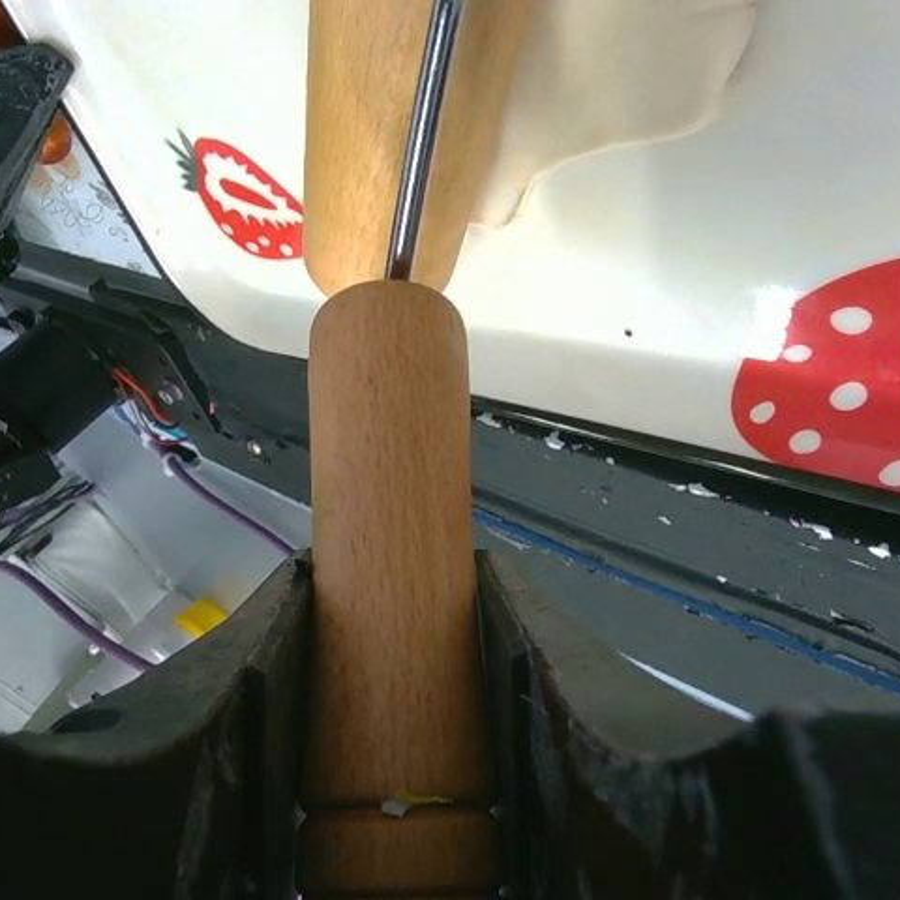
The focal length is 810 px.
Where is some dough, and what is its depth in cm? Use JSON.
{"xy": [627, 60], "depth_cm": 15.4}
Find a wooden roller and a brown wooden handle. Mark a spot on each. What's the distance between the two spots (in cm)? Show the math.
Wooden roller: at (400, 754), depth: about 10.5 cm
Brown wooden handle: at (400, 694), depth: about 10.9 cm
Gap in the image plane: about 0.7 cm
Depth gap = 10.9 - 10.5 = 0.4 cm
Total distance = sqrt(gap in the image plane^2 + depth gap^2) = sqrt(0.7^2 + 0.4^2) = 0.8 cm
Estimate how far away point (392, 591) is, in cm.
11.5
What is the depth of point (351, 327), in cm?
13.2
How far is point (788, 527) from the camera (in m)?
0.23
